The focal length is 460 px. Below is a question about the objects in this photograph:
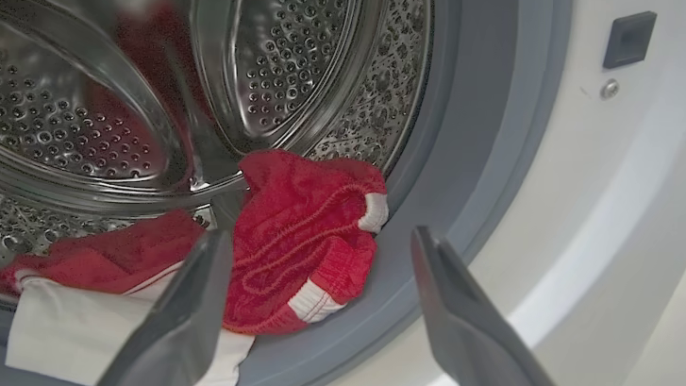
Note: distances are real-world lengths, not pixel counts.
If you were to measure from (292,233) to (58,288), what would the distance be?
13.0cm

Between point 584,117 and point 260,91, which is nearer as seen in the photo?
point 584,117

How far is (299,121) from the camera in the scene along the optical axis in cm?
51.7

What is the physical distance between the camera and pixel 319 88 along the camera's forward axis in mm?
508

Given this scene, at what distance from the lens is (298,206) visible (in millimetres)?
278

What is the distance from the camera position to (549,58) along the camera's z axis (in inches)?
7.54

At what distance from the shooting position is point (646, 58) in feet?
0.677

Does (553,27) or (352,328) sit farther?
(352,328)

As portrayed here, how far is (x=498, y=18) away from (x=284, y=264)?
16.7cm

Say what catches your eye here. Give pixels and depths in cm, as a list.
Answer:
- clothes (283,206): 28.4 cm
- gasket (490,113): 20.5 cm

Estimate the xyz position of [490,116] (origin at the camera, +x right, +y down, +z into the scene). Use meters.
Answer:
(0.064, -0.033, 0.205)

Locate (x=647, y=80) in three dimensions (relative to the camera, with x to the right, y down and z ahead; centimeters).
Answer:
(13.6, -5.0, 21.2)

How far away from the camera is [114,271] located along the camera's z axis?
281mm

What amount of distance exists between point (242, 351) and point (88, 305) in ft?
0.285

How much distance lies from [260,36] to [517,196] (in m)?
0.332

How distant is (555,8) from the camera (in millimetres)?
181

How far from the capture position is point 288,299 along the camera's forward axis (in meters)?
0.250
